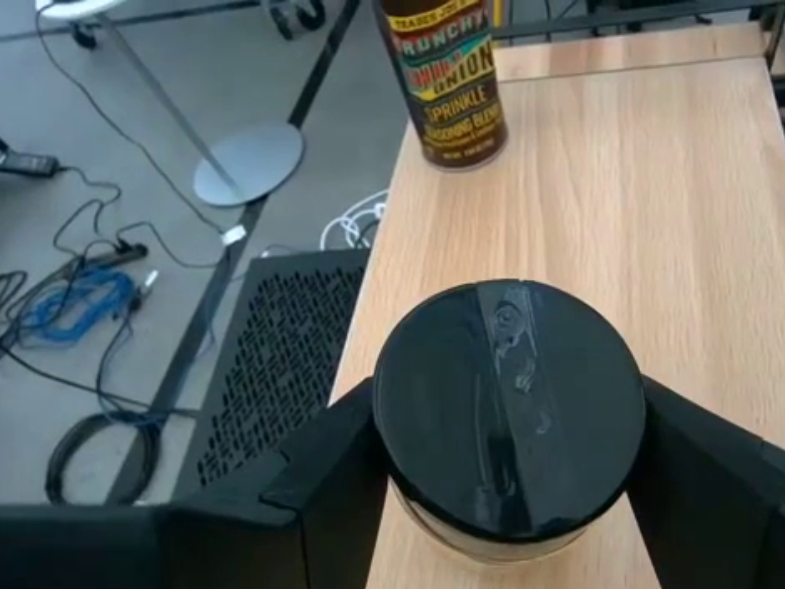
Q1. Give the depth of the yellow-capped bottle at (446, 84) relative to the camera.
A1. 25.0 centimeters

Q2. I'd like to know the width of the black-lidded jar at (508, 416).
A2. 4.4 centimeters

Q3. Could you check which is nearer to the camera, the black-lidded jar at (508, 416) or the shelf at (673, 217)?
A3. The black-lidded jar

